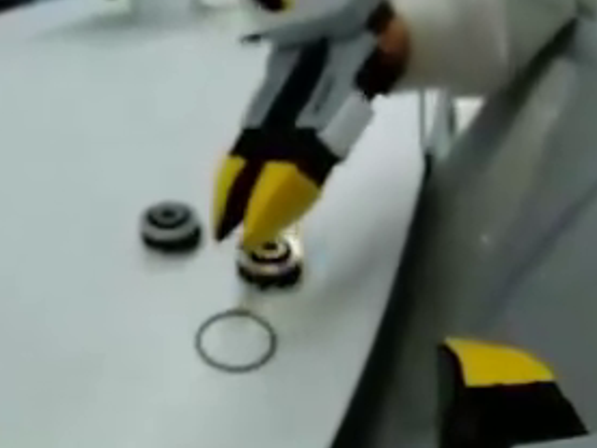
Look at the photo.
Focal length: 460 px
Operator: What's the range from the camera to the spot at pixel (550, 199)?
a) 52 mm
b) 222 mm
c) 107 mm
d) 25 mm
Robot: b)
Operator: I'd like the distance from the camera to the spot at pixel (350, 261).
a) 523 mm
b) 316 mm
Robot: b)
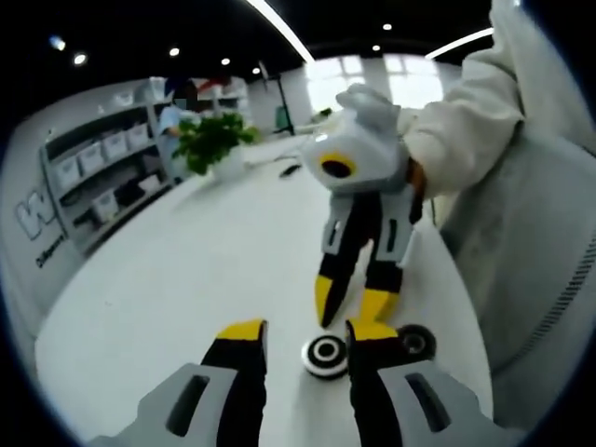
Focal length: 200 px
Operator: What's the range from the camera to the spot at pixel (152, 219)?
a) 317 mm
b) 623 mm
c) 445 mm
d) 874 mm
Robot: b)
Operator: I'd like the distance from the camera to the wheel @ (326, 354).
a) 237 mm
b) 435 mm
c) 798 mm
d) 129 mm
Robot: d)
